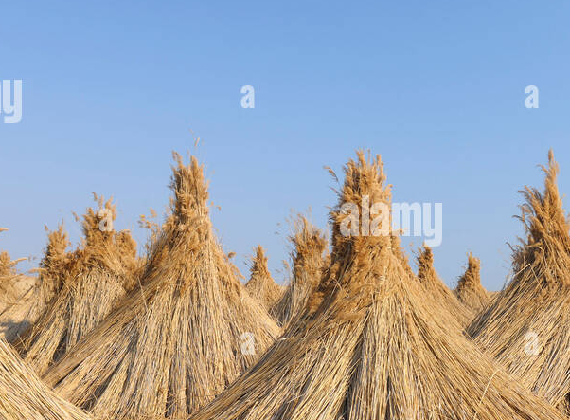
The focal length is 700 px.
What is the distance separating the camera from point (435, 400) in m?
5.04

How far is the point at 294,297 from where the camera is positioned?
55.2 feet

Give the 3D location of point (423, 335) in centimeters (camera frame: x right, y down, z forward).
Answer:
(110, 99, 544)

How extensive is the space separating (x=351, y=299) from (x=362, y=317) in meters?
0.17

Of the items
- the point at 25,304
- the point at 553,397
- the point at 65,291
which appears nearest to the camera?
the point at 553,397

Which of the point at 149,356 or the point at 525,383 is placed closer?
the point at 525,383

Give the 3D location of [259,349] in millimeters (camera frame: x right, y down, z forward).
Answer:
(-340, 1975, 9987)

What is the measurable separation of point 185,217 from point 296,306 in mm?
6186

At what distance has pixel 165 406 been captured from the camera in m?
8.99

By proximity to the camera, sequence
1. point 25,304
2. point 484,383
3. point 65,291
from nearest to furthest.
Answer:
point 484,383 → point 65,291 → point 25,304

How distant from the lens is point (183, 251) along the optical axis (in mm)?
9904

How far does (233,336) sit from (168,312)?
0.93 metres

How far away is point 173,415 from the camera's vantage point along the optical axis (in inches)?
352

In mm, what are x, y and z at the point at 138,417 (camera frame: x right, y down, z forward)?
(-1759, 2540, 8771)

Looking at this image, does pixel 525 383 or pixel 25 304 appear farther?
pixel 25 304

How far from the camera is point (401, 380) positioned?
510 cm

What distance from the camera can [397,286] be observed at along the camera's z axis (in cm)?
561

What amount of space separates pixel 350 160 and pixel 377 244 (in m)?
0.78

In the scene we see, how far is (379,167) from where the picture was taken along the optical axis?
5.99m

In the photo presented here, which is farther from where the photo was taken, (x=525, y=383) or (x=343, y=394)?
(x=525, y=383)

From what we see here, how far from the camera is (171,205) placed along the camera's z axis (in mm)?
10375

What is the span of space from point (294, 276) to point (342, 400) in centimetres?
1199

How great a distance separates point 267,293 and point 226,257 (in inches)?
419
